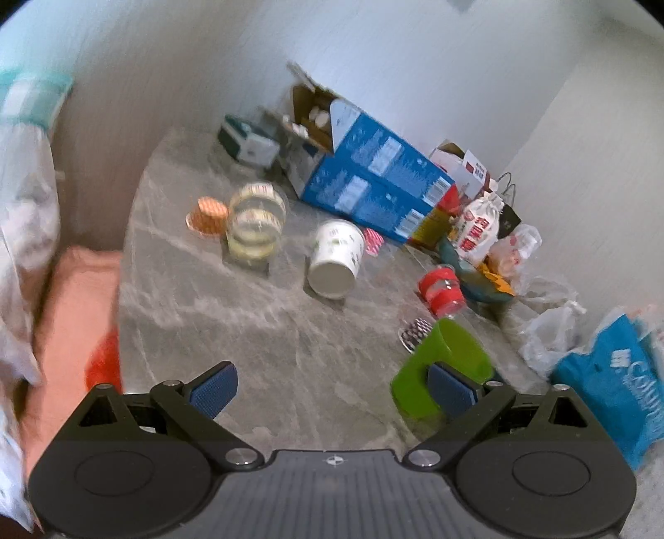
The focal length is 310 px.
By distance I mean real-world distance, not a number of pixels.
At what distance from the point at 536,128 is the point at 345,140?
101.1 cm

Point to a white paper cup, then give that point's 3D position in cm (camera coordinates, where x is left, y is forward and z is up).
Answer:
[336, 257], at (-0.5, 32.3, 3.9)

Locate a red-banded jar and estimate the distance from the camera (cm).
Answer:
(442, 286), 47.7 cm

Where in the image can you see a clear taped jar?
(255, 224)

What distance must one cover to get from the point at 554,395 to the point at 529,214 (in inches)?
45.69

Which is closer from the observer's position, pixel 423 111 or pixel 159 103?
pixel 159 103

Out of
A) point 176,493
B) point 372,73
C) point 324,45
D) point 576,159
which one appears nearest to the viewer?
point 176,493

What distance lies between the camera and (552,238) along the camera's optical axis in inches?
34.97

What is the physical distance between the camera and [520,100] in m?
0.818

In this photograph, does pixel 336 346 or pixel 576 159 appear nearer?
pixel 336 346

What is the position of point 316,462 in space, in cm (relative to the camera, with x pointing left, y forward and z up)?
(0.3, 5.9, -3.6)

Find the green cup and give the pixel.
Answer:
[452,348]

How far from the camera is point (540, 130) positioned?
35.85 inches

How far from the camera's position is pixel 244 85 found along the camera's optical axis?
558 millimetres

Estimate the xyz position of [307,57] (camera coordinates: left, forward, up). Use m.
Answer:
(0.056, 0.560, 0.550)

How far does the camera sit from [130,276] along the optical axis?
0.210 m

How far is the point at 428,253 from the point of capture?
79.5 centimetres

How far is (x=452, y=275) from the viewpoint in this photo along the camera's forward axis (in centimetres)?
49.1

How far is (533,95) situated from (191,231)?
4.172 ft

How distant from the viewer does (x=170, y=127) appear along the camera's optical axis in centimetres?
55.5

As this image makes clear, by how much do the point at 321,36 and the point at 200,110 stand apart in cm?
32.8
